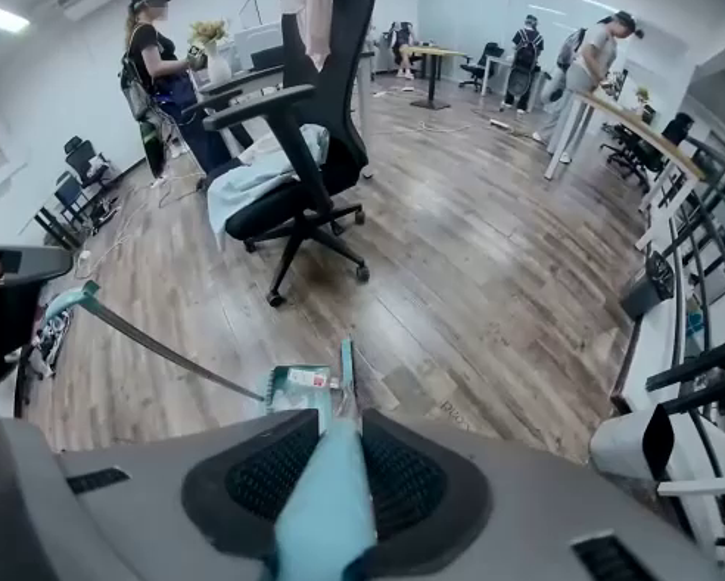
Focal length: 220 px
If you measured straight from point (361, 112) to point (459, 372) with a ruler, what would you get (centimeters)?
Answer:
About 138.8 centimetres.
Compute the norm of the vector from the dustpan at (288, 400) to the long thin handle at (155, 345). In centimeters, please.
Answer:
About 52.7 centimetres.
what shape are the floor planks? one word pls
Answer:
Rectangular
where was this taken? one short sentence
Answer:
It's an indoor office space with desks and swivel chairs.
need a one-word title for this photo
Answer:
Sweeping
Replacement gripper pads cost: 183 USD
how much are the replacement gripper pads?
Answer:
183 USD
